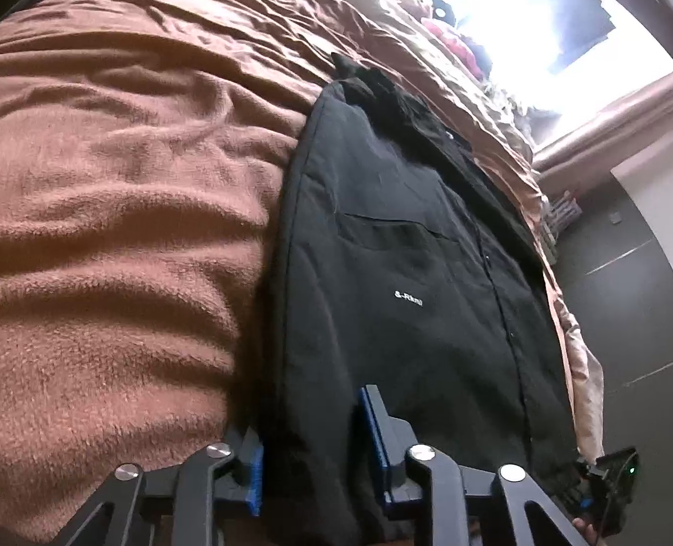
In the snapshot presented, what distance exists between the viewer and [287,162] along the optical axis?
181 millimetres

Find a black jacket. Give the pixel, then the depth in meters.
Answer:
[416, 276], 0.183 meters

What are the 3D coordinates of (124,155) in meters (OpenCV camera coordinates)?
(-0.095, -0.058, 0.110)

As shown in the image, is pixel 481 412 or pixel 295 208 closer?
pixel 295 208

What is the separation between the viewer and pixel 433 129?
397 mm

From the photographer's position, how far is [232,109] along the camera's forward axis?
17.3 centimetres

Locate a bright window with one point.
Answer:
(541, 15)

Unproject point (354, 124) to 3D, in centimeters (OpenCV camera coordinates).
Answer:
(1.6, -12.9, 24.5)

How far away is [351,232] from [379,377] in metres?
0.076

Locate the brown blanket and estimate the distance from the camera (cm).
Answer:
[90, 206], 8.5 cm

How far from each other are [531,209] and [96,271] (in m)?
1.075

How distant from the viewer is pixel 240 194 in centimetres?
14.4

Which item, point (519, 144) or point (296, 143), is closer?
point (296, 143)

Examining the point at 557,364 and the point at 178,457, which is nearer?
the point at 178,457

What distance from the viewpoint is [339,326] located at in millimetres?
122

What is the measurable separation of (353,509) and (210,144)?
17.9 centimetres

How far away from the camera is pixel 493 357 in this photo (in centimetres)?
20.6

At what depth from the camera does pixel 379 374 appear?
128 millimetres

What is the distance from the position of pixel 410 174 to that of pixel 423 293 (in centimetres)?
14.9

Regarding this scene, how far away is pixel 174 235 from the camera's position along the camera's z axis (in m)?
0.109
